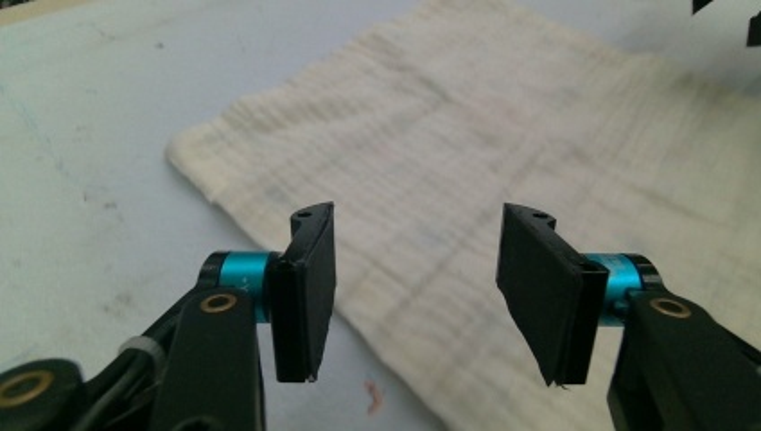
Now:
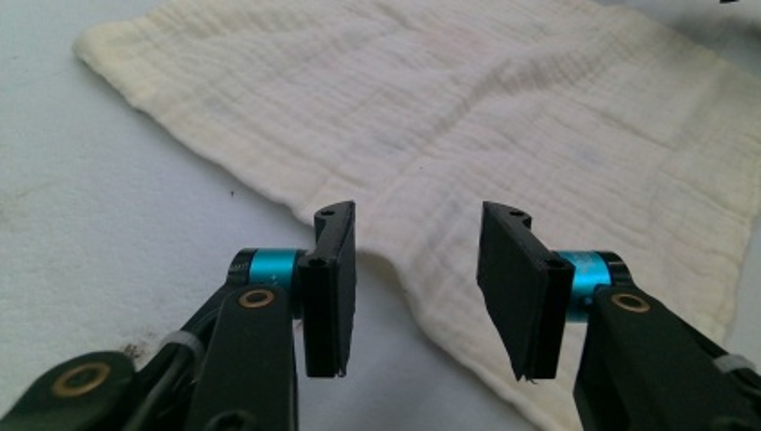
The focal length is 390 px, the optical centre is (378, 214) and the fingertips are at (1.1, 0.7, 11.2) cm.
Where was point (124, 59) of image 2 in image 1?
[203, 159]
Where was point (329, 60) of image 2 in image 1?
[379, 146]
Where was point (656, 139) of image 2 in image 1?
[711, 219]
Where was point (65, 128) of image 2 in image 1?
[158, 227]
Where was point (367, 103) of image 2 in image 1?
[413, 192]
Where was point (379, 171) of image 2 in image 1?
[419, 267]
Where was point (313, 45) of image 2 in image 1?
[365, 133]
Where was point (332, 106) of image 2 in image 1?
[381, 196]
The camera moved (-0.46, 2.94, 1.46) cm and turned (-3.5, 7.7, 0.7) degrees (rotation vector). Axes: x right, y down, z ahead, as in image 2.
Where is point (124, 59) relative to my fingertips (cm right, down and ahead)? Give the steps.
In image 1: (203, 159)
Lens distortion: small
Without the rotation = (203, 159) rotated by (3.5, -7.7, -0.7) degrees = (132, 132)
Disparity in y = 132 − 59 = 73 px
Pixels from centre = 132 − 214 = -82 px
Depth = (focal length × move down − pixels from centre × move ahead) / disparity = (390 × 2.94 − (-82) × 1.46) / 73 = (1146.6 − (-119.72)) / 73 = 1266.32 / 73 = 17.3 cm
Right of the camera ≈ -11.4 cm
Down from the camera ≈ -7.0 cm
From the fingertips = (right, down, depth) − fingertips = (-11.4, -7.0, 17.3) − (1.1, 0.7, 11.2) = (-12.5, -7.7, 6.1) cm
If I closed now, would that point be between the fingertips? no
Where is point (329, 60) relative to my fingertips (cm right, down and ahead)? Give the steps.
In image 1: (379, 146)
Lens distortion: small
Without the rotation = (379, 146) rotated by (3.5, -7.7, -0.7) degrees = (325, 121)
Disparity in y = 121 − 60 = 61 px
Pixels from centre = 121 − 214 = -93 px
Depth = (focal length × move down − pixels from centre × move ahead) / disparity = (390 × 2.94 − (-93) × 1.46) / 61 = (1146.6 − (-135.78)) / 61 = 1282.38 / 61 = 21.0 cm
Right of the camera = (x − centre x) × depth / focal length = (329 − 378) × 21.0 / 390 = -2.6 cm
Down from the camera = (y − centre y) × depth / focal length = (60 − 214) × 21.0 / 390 = -8.3 cm
From the fingertips = (right, down, depth) − fingertips = (-2.6, -8.3, 21.0) − (1.1, 0.7, 11.2) = (-3.7, -9.0, 9.8) cm
If I closed now, would that point be between the fingertips? no
